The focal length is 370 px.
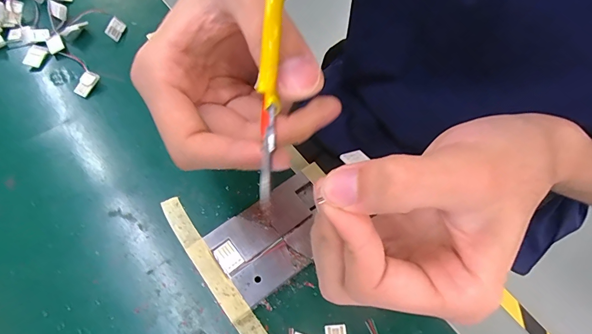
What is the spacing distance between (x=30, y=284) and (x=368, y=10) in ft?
1.080

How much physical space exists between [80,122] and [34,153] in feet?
0.117

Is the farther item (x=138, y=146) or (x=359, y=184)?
(x=138, y=146)

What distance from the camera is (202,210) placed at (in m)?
0.234

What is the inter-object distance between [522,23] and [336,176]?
20.8 centimetres

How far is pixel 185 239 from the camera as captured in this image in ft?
0.736

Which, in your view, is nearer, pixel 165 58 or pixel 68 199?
pixel 165 58

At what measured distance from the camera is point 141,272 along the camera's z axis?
0.215 metres

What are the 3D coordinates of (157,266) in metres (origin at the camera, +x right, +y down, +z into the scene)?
(-0.083, 0.059, 0.217)

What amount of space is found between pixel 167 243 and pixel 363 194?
14.4 centimetres

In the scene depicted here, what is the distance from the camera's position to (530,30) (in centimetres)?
25.3

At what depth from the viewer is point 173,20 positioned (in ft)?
0.543

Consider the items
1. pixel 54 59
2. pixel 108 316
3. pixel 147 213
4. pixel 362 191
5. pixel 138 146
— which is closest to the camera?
pixel 362 191

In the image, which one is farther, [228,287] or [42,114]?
[42,114]

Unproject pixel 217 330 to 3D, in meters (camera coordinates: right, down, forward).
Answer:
(-0.044, 0.090, 0.202)

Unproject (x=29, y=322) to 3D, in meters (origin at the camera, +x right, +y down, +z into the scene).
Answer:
(-0.145, 0.084, 0.196)

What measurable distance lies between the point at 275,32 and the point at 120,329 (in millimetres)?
177

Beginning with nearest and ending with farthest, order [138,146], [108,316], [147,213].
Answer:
[108,316] < [147,213] < [138,146]

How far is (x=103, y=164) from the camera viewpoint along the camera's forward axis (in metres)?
0.245

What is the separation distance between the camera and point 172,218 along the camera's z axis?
0.755 ft

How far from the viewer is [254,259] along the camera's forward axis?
0.212 meters

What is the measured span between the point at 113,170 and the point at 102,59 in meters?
0.108

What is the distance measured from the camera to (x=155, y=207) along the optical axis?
23.4 centimetres
